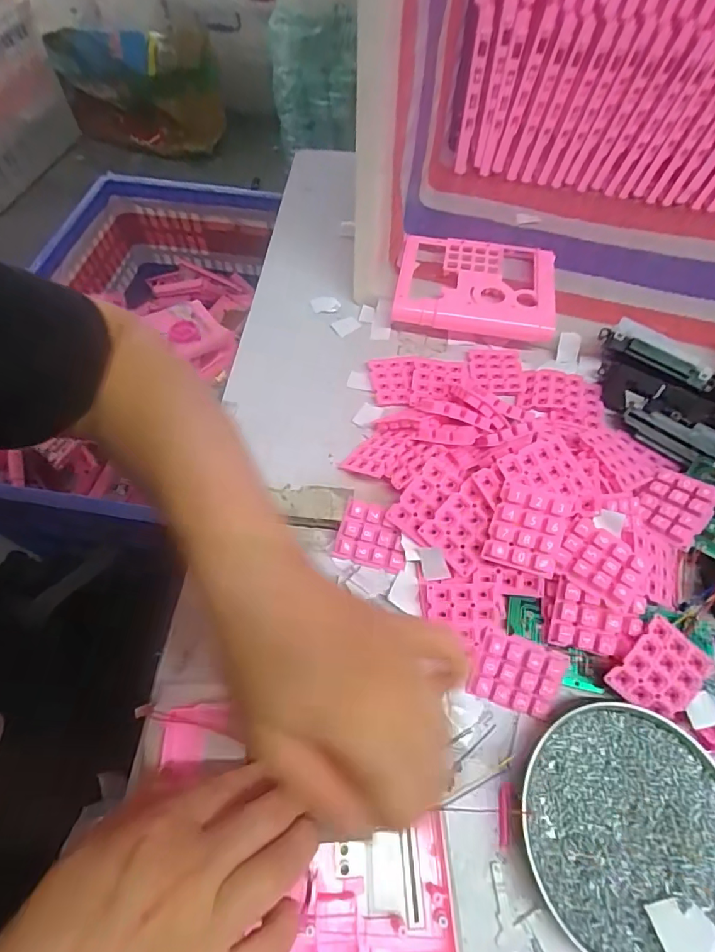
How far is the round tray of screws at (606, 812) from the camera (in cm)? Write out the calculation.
Edges: (614, 701), (614, 951)
Actual span: about 15.5 cm
Apparent span = 951 - 701 = 250 px
Focal length: about 470 px
Depth = focal length * actual span / apparent span = 470 * 15.5 / 250 = 29.1 cm
